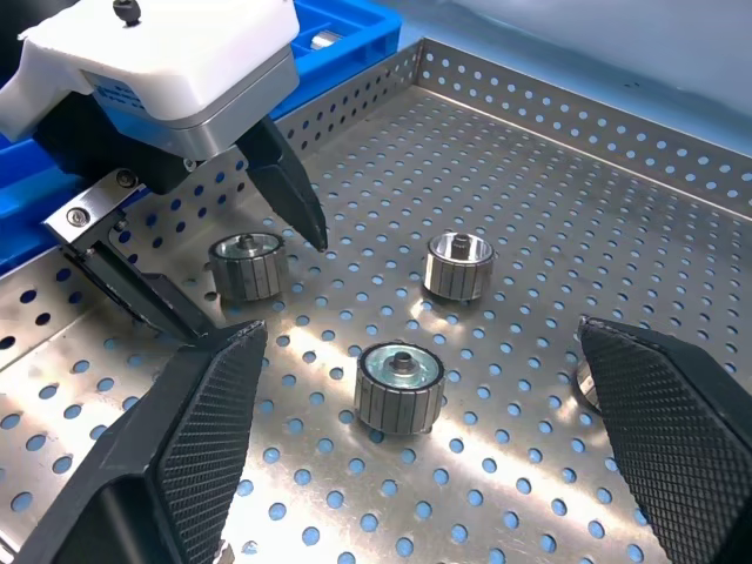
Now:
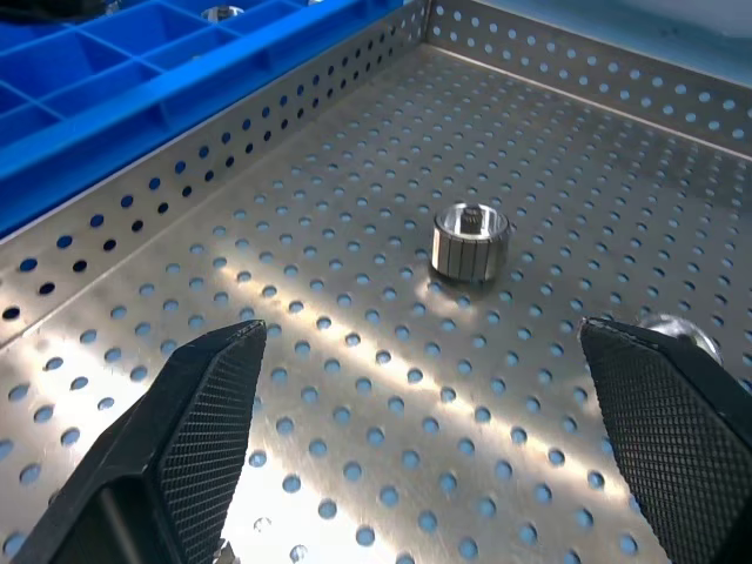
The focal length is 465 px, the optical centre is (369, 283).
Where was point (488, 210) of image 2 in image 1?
[475, 239]
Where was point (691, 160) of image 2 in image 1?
[651, 199]
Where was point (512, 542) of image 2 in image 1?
[498, 527]
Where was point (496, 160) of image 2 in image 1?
[480, 193]
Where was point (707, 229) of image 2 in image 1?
[665, 260]
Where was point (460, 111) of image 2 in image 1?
[447, 147]
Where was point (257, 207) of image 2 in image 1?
[265, 229]
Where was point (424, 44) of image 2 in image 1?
[415, 86]
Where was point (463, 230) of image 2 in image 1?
[453, 256]
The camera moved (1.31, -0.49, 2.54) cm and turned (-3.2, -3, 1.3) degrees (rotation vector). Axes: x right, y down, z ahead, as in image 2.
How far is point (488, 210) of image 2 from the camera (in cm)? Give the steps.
Same point in image 1: (475, 239)
Lens distortion: small
Corrected for the turn = (475, 239) rotated by (3.2, 3, -1.3) degrees = (500, 209)
Disparity in x = 500 − 488 = 12 px
Pixels from centre = 500 − 369 = 131 px
Depth = (focal length × move right − pixels from centre × move ahead) / disparity = (465 × 1.31 − 131 × 2.54) / 12 = (609.15 − 332.74) / 12 = 276.41 / 12 = 23.0 cm
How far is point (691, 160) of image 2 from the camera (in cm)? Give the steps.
Same point in image 1: (651, 199)
Lens distortion: small
Corrected for the turn = (651, 199) rotated by (3.2, 3, -1.3) degrees = (687, 161)
Disparity in x = 687 − 691 = -4 px, too small to triangulate
Depth ≈ 34.0 cm
